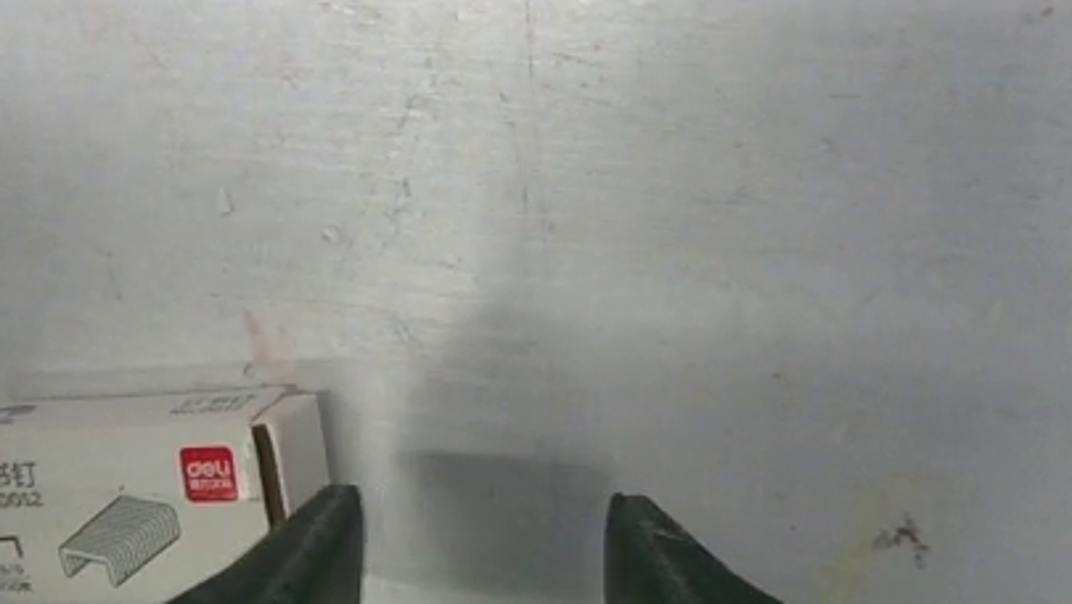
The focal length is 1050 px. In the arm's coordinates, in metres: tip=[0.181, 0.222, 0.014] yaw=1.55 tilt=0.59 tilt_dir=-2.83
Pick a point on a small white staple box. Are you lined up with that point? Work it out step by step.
Small white staple box: at (117, 502)
Going straight down, the gripper lands at: (502, 475)
Gap right in the image: about -0.055 m
Gap up in the image: about -0.002 m
Image right, in the arm's axes = (cos(yaw), sin(yaw)) = (cos(1.55), sin(1.55)) = (0.021, 1.000)
Image up, in the arm's axes = (-sin(yaw), cos(yaw)) = (-1.000, 0.021)
Move = gap right * image right + gap up * image up = -0.055 * (0.021, 1.000) + (-0.002) * (-1.000, 0.021) = (0.001, -0.055) m
Goal = tip + move = (0.181, 0.222) + (0.001, -0.055) = (0.182, 0.167) m
Length of the move = sqrt(0.001^2 + (-0.055)^2) = 0.055 m
Lined up (within 0.02 m)? 0.055 >= 0.02, so no
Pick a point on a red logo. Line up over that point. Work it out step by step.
Red logo: at (210, 470)
Going straight down, the gripper lands at: (502, 475)
Gap right in the image: about -0.039 m
Gap up in the image: about 0.004 m
Image right, in the arm's axes = (cos(yaw), sin(yaw)) = (cos(1.55), sin(1.55)) = (0.021, 1.000)
Image up, in the arm's axes = (-sin(yaw), cos(yaw)) = (-1.000, 0.021)
Move = gap right * image right + gap up * image up = -0.039 * (0.021, 1.000) + 0.004 * (-1.000, 0.021) = (-0.005, -0.039) m
Goal = tip + move = (0.181, 0.222) + (-0.005, -0.039) = (0.176, 0.183) m
Length of the move = sqrt((-0.005)^2 + (-0.039)^2) = 0.039 m
Already lined up (within 0.02 m)? 0.039 >= 0.02, so no
